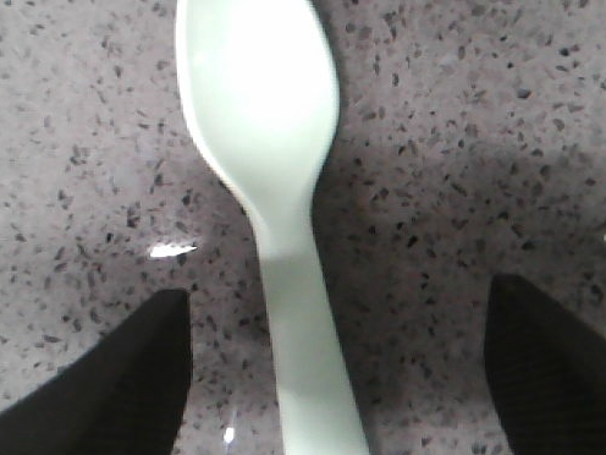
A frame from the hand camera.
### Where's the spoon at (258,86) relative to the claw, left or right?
left

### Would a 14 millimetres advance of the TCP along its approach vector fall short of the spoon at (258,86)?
yes

